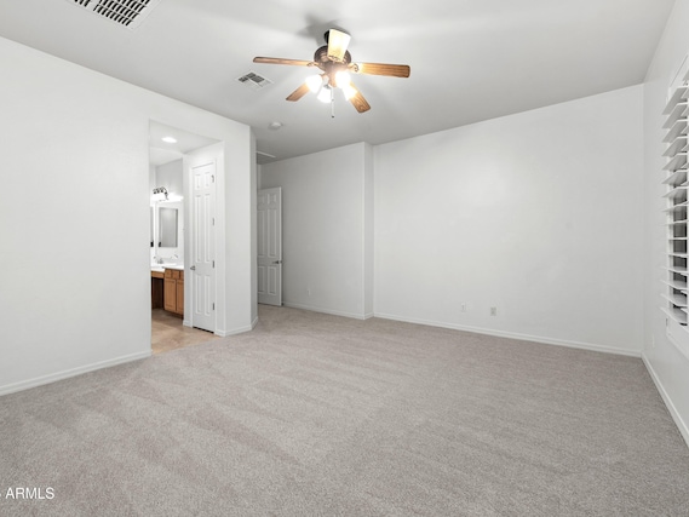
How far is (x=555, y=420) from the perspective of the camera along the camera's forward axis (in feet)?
7.39

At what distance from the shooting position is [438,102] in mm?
3787

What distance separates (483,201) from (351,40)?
8.86ft

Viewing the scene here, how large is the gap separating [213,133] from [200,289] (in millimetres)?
2071

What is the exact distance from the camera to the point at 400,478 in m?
1.71

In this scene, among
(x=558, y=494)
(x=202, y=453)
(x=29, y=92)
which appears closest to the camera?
(x=558, y=494)

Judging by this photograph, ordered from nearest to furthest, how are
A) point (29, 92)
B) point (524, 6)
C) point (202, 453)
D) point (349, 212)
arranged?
point (202, 453)
point (524, 6)
point (29, 92)
point (349, 212)

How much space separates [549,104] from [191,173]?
4674 mm

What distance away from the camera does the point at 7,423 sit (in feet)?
7.54

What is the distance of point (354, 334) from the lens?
176 inches

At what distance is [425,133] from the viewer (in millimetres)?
4889

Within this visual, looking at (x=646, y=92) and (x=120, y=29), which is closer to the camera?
(x=120, y=29)

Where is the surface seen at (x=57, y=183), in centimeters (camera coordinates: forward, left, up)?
(300, 248, 65)

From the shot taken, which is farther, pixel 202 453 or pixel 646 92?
pixel 646 92

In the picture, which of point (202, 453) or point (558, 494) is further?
point (202, 453)

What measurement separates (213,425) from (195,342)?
2.14 meters

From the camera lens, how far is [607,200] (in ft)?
11.8

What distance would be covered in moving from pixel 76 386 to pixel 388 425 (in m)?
2.59

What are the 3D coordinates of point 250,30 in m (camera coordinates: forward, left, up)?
(2.58, 0.71, 1.73)

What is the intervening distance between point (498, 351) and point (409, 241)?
6.73ft

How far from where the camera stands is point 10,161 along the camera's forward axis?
276 centimetres

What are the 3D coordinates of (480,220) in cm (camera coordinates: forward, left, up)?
(445, -183, 50)

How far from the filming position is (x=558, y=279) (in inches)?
154
